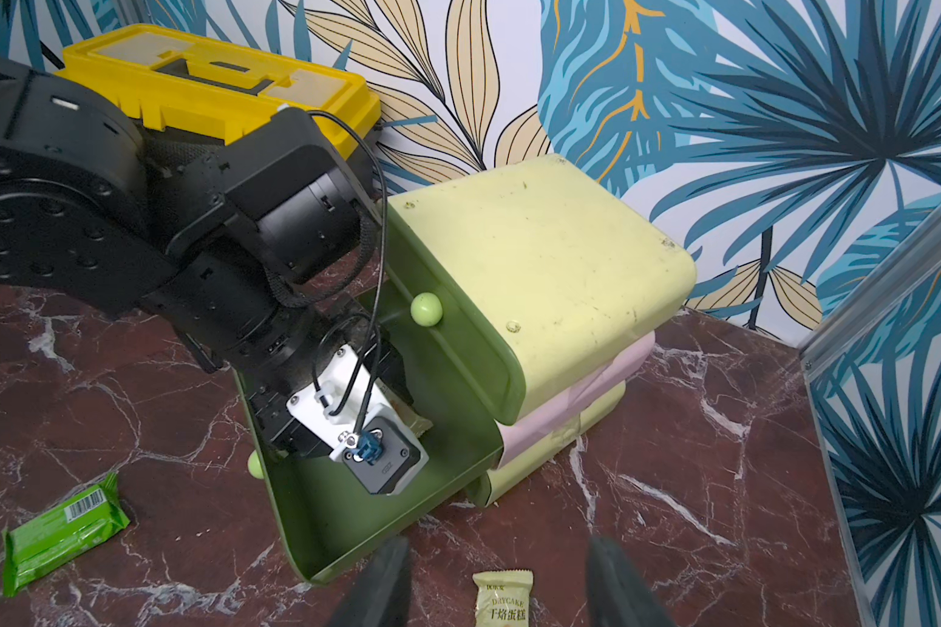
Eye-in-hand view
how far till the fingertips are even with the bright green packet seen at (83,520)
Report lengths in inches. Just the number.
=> 6.6
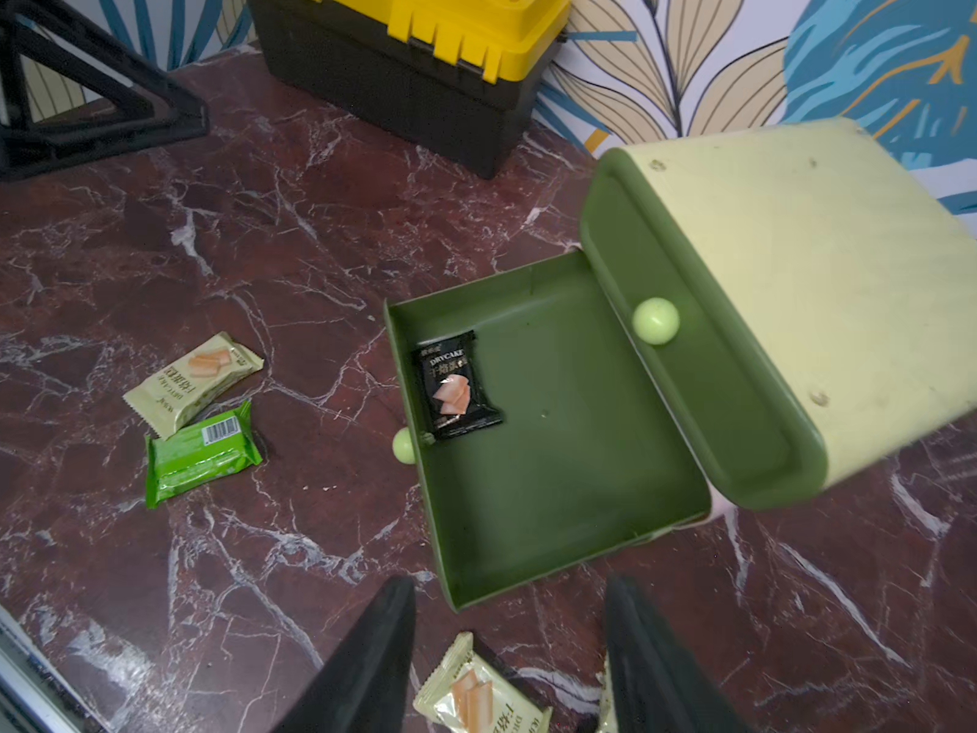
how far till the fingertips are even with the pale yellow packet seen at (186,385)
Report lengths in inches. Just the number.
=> 8.9
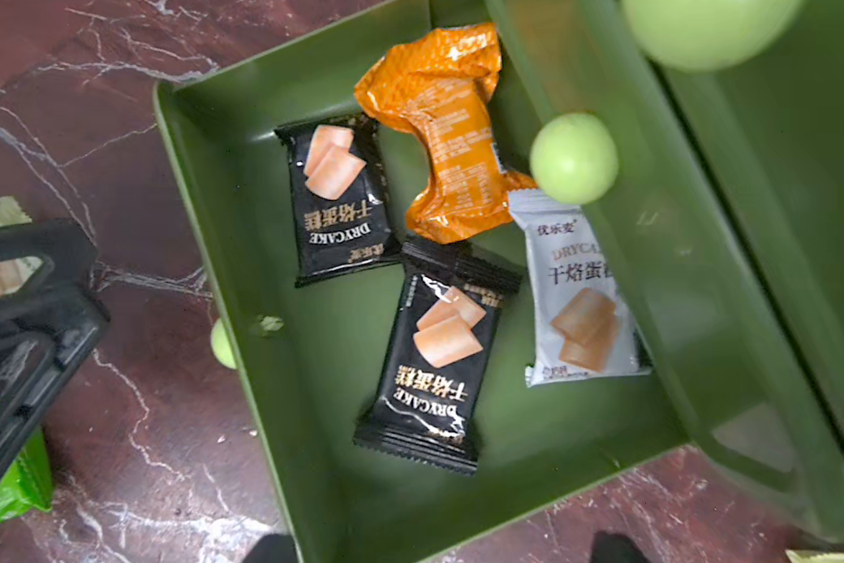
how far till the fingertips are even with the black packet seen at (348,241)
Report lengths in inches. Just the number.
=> 6.3
